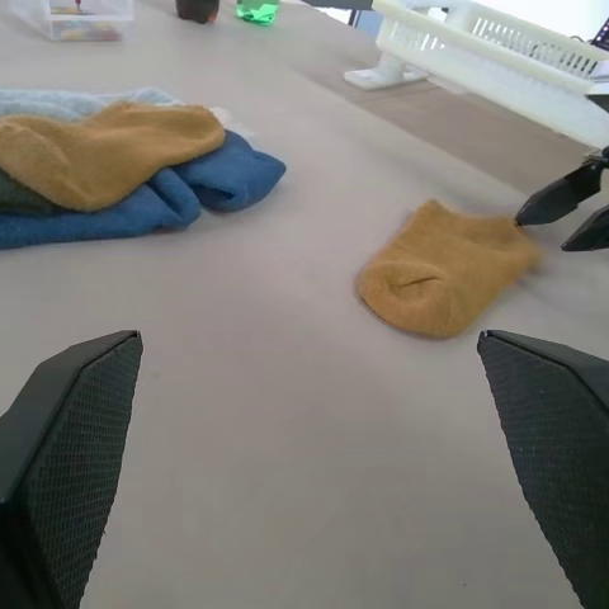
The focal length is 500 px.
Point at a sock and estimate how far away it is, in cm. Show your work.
Pixel: (448, 263)
Opposite edges: (405, 227), (485, 307)
Size in the image = sqrt((485 - 405)^2 + (307 - 227)^2) = 113 px
Actual size: about 7.6 cm
Depth = focal length * actual size / size in the image = 500 * 7.6 / 113 = 33.6 cm
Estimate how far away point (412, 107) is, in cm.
59.0
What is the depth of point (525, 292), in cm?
33.2
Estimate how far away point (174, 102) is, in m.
0.409
